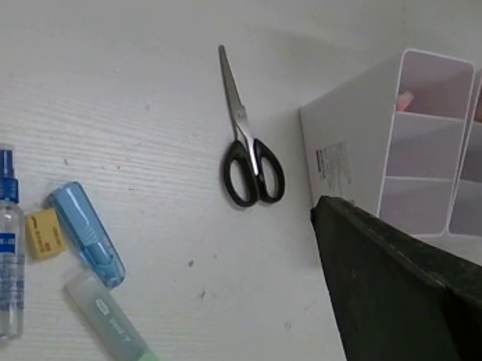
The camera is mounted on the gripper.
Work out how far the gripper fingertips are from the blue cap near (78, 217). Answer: 10.2 in
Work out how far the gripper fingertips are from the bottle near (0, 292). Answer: 9.2 in
